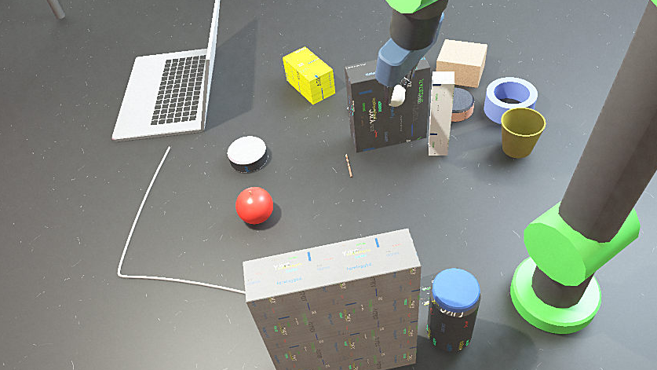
- Which object, the jar seen at <453, 309> or the box seen at <462, 61>, has more distance to the camera?
(A) the jar (B) the box
- B
- Point <382, 35>: more than 300 cm from the lens or not?
(A) No (B) Yes
- A
- Depth of point <202, 4> from the viewer?
(A) 100 cm (B) 166 cm
- B
- Estimate the camera's range to point <351, 134>.
(A) 74 cm (B) 120 cm
- B
